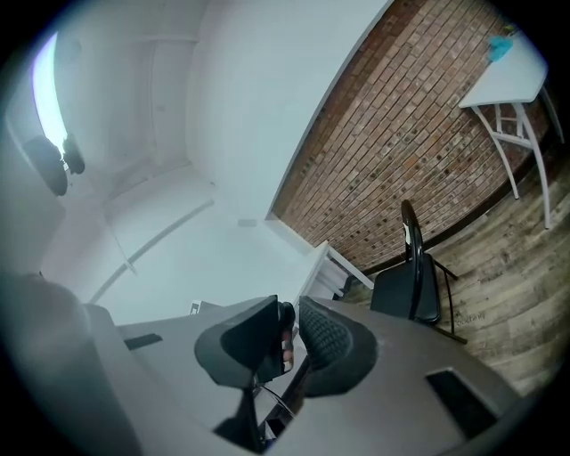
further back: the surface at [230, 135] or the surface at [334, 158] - The surface at [230, 135]
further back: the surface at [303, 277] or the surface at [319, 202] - The surface at [319, 202]
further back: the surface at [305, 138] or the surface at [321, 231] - The surface at [321, 231]
